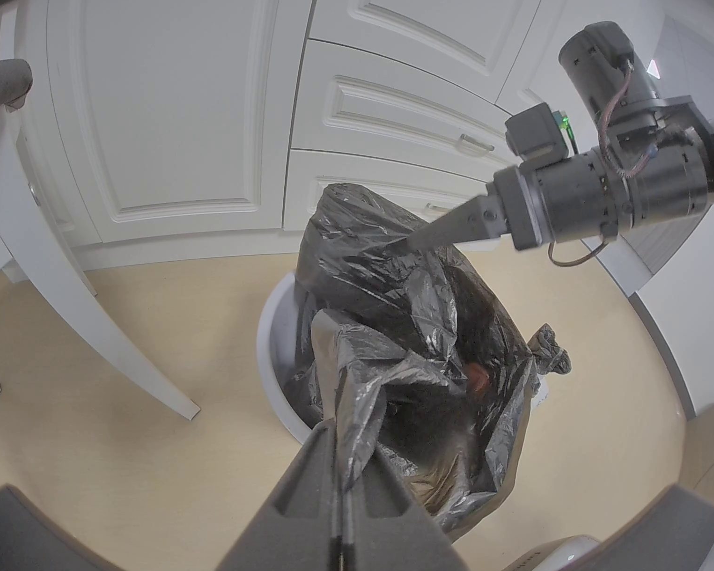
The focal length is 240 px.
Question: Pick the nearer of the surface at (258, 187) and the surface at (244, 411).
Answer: The surface at (244, 411).

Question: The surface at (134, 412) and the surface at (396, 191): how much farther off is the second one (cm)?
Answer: 26.5cm.

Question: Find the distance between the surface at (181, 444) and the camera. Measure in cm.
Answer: 26.9cm.

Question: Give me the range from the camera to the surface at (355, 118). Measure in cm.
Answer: 37.9cm.

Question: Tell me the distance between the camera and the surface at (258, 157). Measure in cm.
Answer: 37.7cm.

